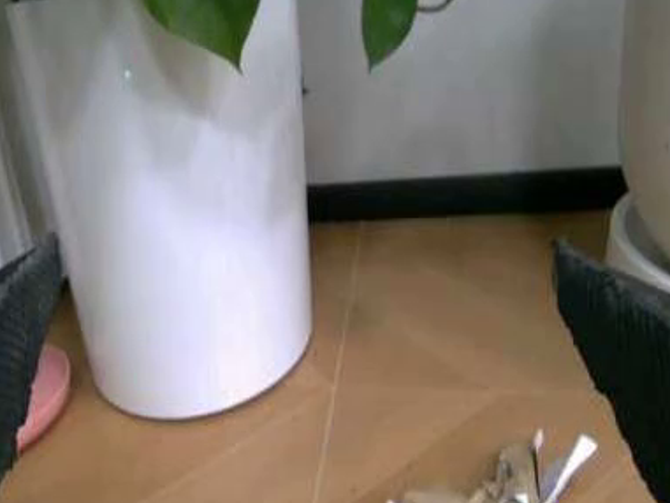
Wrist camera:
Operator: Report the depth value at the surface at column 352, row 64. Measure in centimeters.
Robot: 111.2 cm
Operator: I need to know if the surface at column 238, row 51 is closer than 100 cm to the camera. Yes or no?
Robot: yes
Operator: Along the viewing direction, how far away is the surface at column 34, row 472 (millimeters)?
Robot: 677 mm
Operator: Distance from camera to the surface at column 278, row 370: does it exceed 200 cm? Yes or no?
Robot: no
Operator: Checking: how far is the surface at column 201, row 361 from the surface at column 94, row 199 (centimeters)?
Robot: 20.1 cm
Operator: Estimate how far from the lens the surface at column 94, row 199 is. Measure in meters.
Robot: 0.639 m
